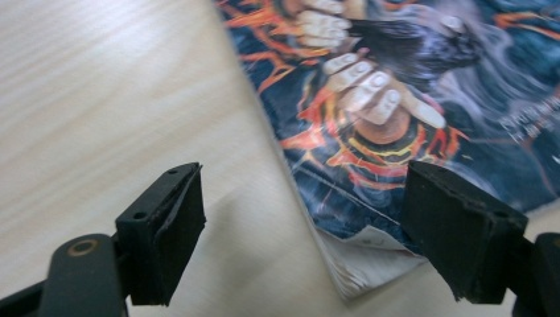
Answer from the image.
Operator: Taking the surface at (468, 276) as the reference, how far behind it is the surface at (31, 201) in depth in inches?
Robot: 2.2
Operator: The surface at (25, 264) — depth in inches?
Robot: 4.4
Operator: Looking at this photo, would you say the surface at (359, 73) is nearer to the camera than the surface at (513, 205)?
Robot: no
